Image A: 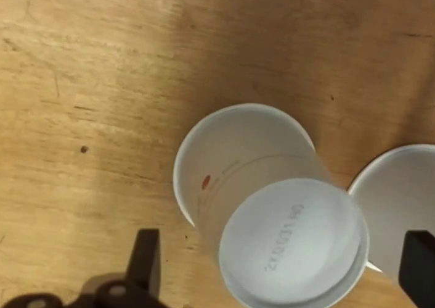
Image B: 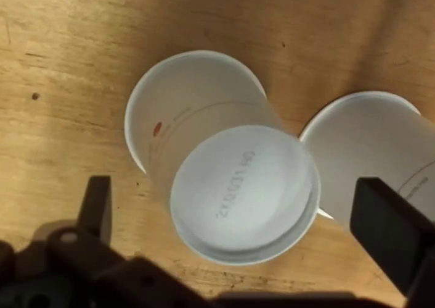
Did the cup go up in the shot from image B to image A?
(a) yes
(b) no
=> (b)
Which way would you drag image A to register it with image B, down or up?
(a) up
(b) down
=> (a)
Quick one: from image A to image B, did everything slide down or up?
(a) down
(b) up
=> (b)
